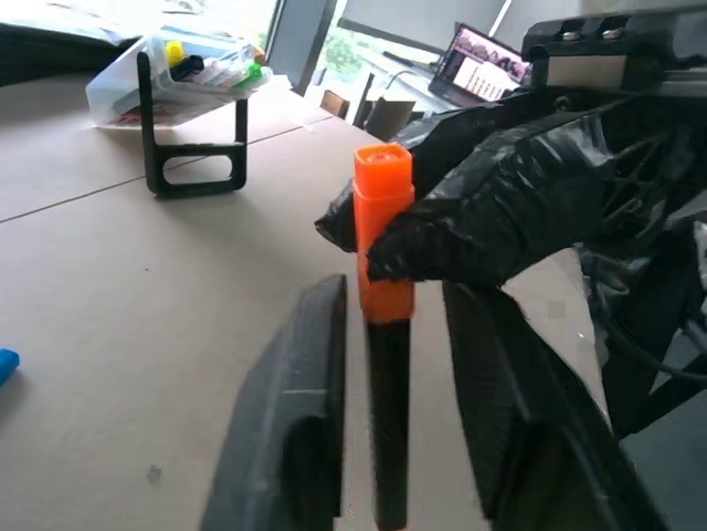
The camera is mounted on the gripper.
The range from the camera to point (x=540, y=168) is 7.9 centimeters.
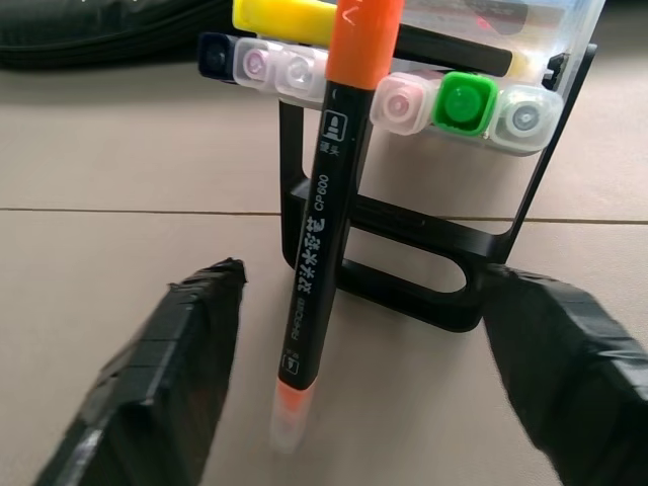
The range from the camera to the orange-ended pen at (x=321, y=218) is 9.1 centimeters.
